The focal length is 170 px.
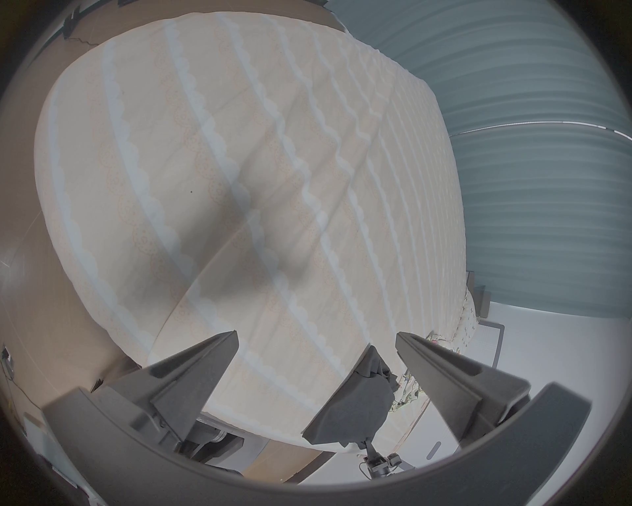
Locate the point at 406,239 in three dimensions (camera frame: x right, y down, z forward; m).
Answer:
(0.199, -0.030, 0.344)

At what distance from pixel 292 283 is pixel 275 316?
1.62 inches

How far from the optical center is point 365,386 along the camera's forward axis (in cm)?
26.5

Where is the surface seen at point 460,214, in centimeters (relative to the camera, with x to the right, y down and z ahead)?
(88.3, -23.1, 82.9)

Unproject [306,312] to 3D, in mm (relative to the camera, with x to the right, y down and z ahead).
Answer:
(-10, 72, 202)

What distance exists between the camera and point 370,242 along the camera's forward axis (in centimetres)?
26.6

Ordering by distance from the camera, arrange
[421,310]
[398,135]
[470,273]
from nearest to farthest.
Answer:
1. [398,135]
2. [421,310]
3. [470,273]

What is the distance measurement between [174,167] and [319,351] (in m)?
0.267

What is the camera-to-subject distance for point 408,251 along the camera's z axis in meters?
0.354

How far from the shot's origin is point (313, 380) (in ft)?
0.718

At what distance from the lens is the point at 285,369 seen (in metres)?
0.189

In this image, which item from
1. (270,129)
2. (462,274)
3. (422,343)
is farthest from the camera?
(462,274)

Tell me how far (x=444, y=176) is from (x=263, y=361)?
33.70 inches

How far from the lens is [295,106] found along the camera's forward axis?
0.171 meters

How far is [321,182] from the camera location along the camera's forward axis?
19.9cm

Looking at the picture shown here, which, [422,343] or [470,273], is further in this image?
[470,273]

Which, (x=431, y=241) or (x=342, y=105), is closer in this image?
(x=342, y=105)

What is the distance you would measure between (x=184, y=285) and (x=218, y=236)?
0.169ft

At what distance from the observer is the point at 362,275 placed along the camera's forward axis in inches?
10.27

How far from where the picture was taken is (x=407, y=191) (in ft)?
1.120

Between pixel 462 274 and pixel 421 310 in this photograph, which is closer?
pixel 421 310

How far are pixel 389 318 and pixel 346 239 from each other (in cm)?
21.3

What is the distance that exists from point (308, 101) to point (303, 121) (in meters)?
0.038
